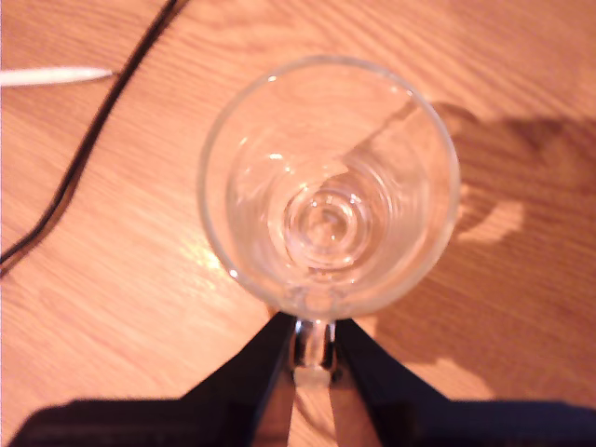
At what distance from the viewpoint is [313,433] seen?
0.217 meters

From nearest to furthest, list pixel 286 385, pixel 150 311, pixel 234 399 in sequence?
pixel 234 399 < pixel 286 385 < pixel 150 311

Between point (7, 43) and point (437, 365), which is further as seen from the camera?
point (7, 43)

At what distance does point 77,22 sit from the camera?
0.748 ft

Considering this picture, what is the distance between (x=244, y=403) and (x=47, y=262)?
20.8cm

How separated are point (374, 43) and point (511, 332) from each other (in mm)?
157

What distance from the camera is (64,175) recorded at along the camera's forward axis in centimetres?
23.0

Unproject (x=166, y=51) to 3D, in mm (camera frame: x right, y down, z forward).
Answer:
(-72, -90, 223)

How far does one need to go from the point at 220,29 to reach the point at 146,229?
0.112 metres

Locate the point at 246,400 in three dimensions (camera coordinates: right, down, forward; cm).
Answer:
(-1.0, 3.2, 7.6)

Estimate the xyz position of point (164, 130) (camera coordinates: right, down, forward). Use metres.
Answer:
(-0.073, -0.049, 0.224)

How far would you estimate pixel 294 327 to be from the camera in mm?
113

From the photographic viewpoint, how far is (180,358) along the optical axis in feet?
0.738

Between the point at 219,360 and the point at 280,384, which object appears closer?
the point at 280,384

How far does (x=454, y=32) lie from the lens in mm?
207

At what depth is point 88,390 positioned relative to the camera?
231mm

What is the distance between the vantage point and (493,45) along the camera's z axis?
0.205 meters

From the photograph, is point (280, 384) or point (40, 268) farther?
point (40, 268)

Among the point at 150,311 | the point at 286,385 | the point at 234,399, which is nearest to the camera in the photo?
the point at 234,399

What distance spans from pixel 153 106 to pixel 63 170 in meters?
0.061

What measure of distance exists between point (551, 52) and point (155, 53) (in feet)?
0.646

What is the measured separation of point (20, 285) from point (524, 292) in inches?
10.38

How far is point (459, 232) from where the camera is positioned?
0.208 m
